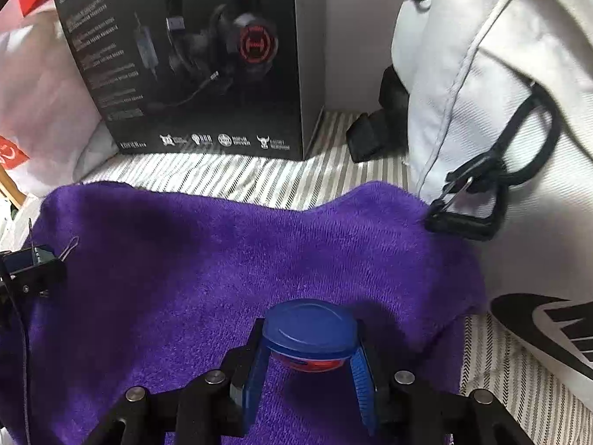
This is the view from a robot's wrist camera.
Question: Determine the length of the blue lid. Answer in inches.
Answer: 1.4

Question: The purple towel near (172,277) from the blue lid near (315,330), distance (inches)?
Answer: 4.0

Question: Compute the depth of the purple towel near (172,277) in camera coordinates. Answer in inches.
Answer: 5.9

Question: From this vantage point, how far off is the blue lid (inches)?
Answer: 3.8

